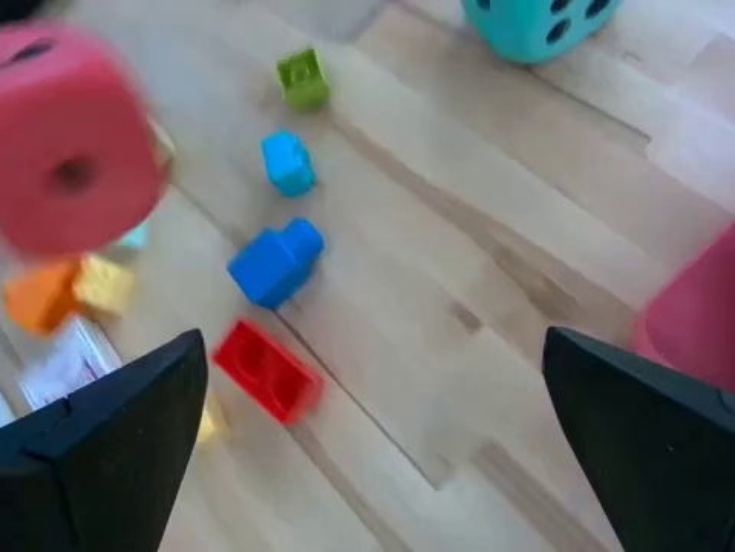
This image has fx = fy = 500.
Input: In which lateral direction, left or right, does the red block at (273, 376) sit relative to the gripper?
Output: left
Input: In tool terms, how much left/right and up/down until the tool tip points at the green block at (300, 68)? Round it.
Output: left by 4 cm / up by 7 cm
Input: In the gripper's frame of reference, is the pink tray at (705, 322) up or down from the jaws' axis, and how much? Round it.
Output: down by 6 cm
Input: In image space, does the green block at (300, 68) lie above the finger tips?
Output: yes
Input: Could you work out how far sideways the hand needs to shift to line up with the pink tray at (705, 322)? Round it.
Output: right by 18 cm
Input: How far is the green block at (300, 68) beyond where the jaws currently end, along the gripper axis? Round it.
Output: 28 cm
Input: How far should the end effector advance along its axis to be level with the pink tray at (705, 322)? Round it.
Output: 14 cm
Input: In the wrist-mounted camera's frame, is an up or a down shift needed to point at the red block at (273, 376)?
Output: down
